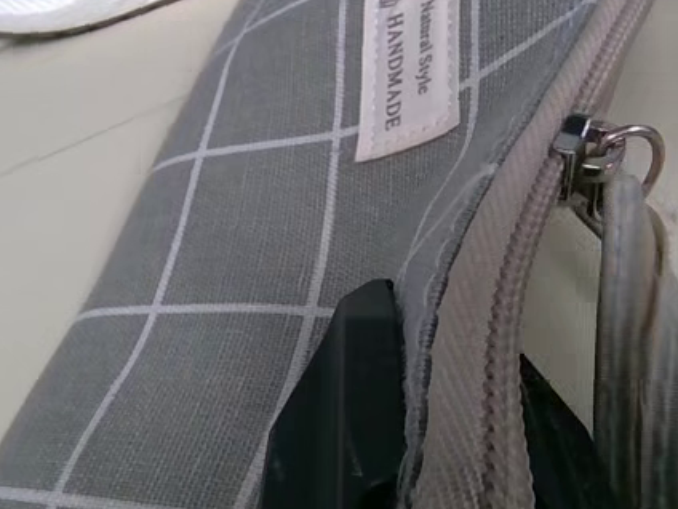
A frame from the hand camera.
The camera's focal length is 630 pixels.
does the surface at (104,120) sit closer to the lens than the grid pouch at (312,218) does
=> No
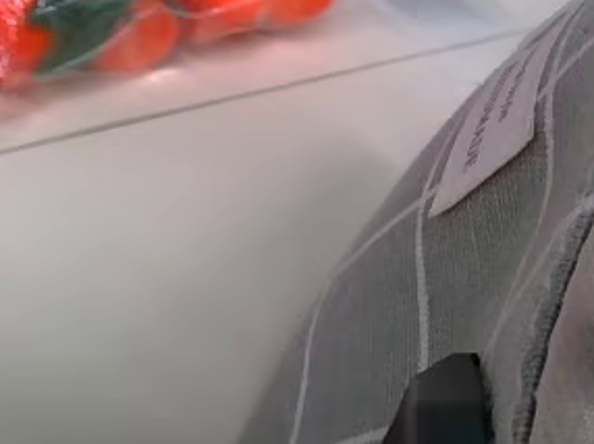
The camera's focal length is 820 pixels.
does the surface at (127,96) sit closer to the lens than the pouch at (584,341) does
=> No
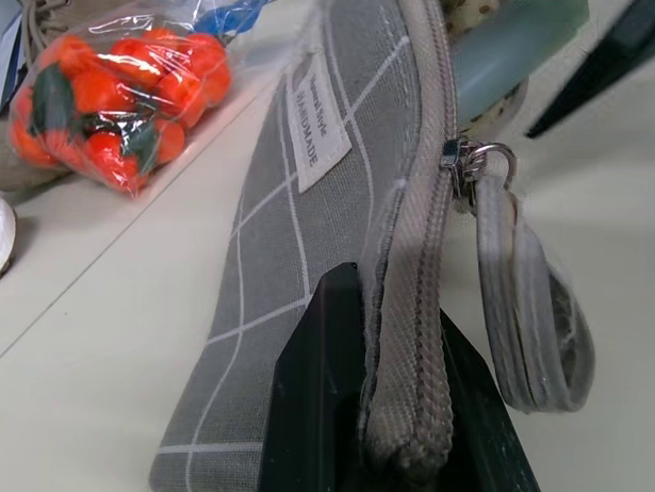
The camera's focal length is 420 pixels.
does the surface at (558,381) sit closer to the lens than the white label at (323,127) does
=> Yes
